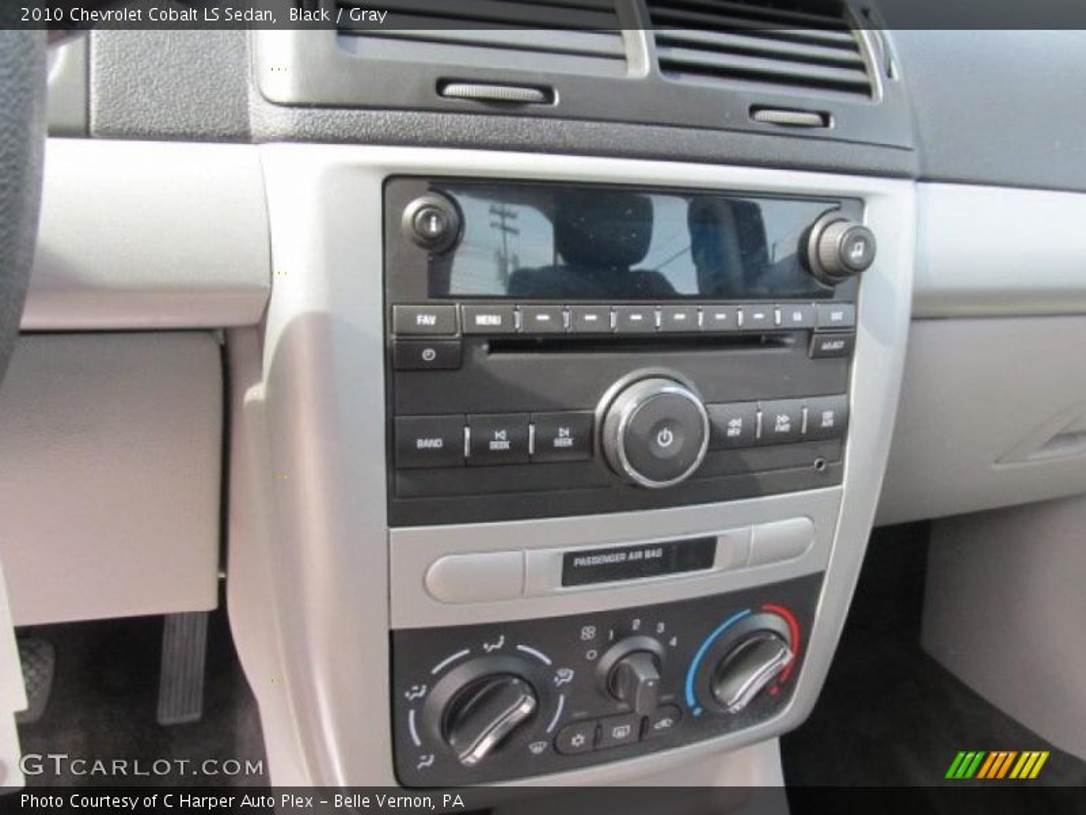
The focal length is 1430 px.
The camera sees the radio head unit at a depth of 54.2 centimetres.
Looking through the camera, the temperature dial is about 61.8 centimetres away.
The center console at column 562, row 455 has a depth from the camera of 53.9 centimetres.
